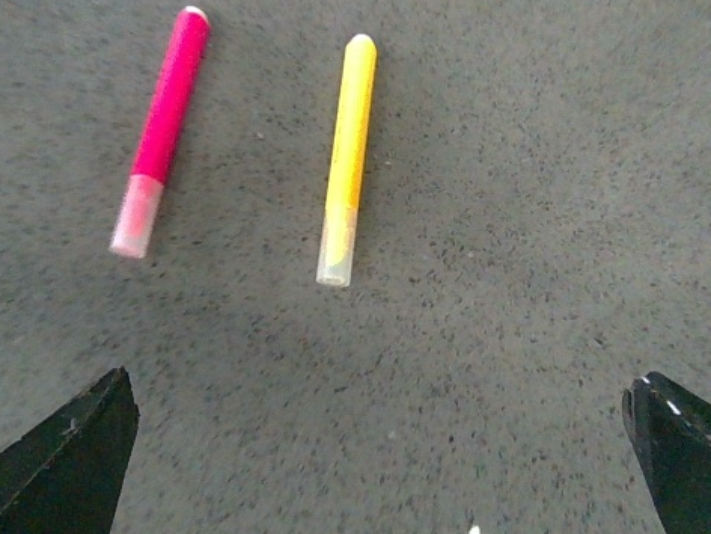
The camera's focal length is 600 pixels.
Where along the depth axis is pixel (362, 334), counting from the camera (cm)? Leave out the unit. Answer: 26.3
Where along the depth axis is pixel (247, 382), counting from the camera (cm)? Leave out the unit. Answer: 25.1
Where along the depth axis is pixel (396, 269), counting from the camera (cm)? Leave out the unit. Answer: 27.3
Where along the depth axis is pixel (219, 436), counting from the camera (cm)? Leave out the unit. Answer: 24.3
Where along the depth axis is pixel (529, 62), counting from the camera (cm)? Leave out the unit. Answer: 31.5
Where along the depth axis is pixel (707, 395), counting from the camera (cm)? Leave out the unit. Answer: 27.4
